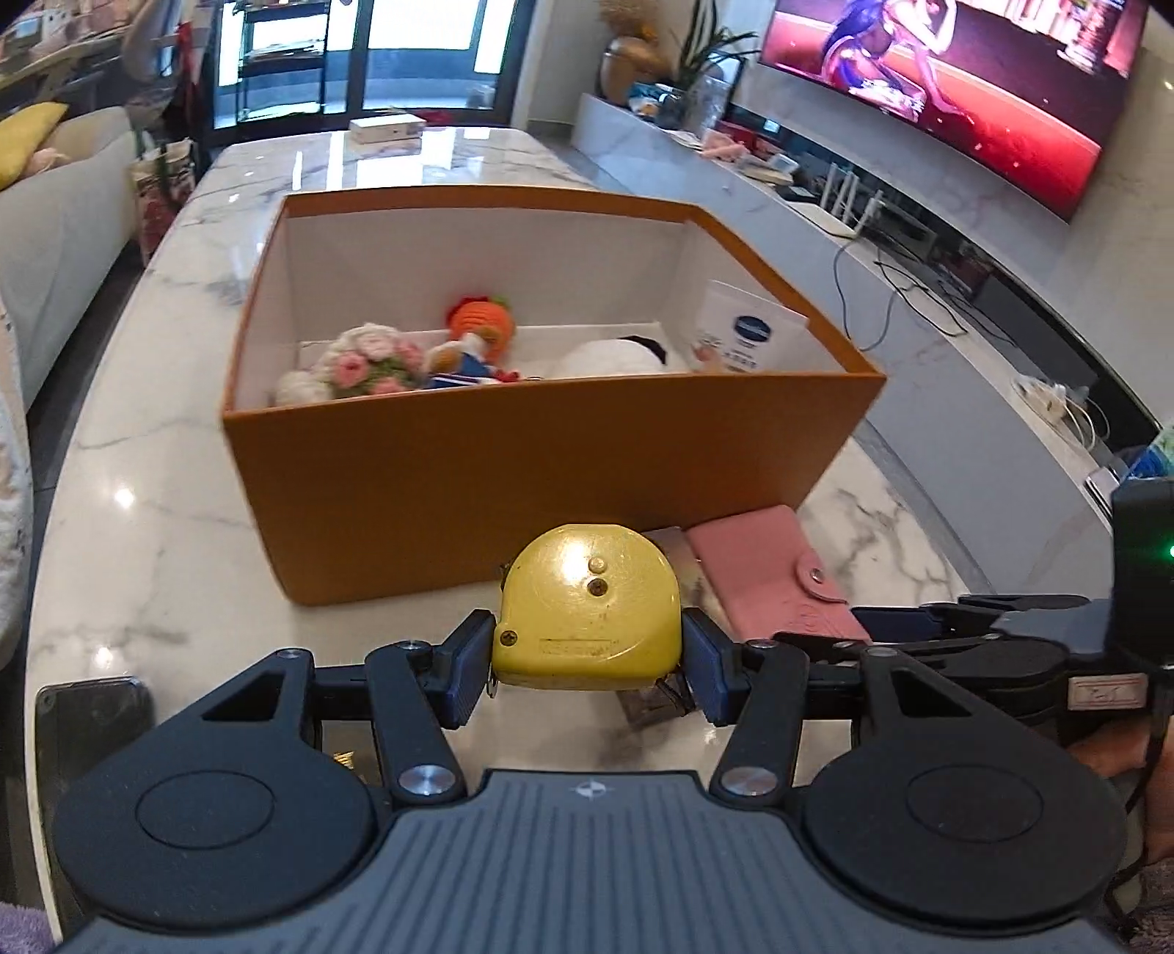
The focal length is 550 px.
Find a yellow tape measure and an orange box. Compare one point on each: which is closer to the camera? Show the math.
Yellow tape measure: pixel (591, 605), depth ~ 14.3 cm
Orange box: pixel (456, 470), depth ~ 19.3 cm
Comparison: 14.3 < 19.3
Answer: yellow tape measure
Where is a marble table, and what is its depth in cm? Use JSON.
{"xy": [147, 529], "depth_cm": 22.5}
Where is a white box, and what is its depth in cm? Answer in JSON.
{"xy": [386, 125], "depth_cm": 71.1}
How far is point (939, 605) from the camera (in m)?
0.228
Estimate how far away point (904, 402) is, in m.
1.095
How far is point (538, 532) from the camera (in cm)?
24.0
